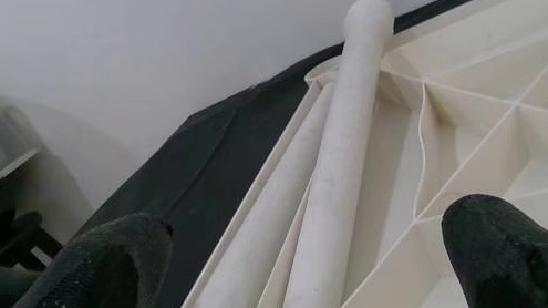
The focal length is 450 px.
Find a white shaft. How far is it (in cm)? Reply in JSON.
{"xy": [313, 296], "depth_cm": 18.6}
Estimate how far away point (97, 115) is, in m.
0.91
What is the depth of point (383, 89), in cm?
37.2
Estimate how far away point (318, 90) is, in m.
0.41
